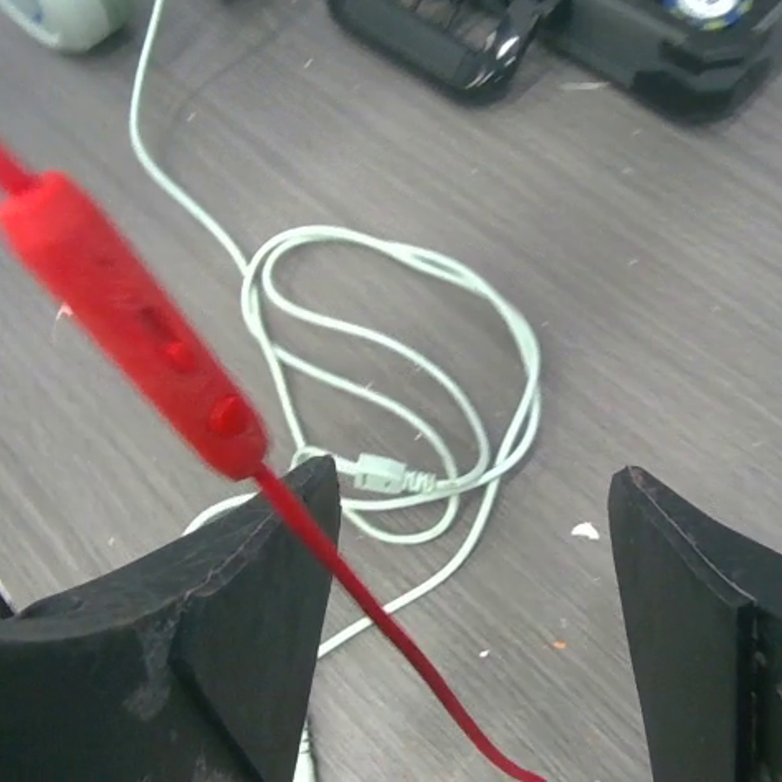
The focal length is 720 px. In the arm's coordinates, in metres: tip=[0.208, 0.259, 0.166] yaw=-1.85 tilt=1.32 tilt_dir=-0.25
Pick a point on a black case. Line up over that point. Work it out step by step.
Black case: at (457, 33)
Going straight down, the gripper lands at: (511, 603)
Gap right in the picture ≈ -0.023 m
Gap up in the picture ≈ 0.302 m
Picture right, in the arm's axes = (cos(yaw), sin(yaw)) = (cos(-1.85), sin(-1.85)) = (-0.276, -0.961)
Picture up, in the arm's axes = (-sin(yaw), cos(yaw)) = (0.961, -0.276)
Move = gap right · picture right + gap up · picture up = -0.023 · (-0.276, -0.961) + 0.302 · (0.961, -0.276) = (0.297, -0.061) m
Goal = tip + move = (0.208, 0.259) + (0.297, -0.061) = (0.505, 0.198) m
Length of the move = √(0.297² + (-0.061)²) = 0.303 m
Lined up already (within 0.02 m)? 0.303 ≥ 0.02, so no
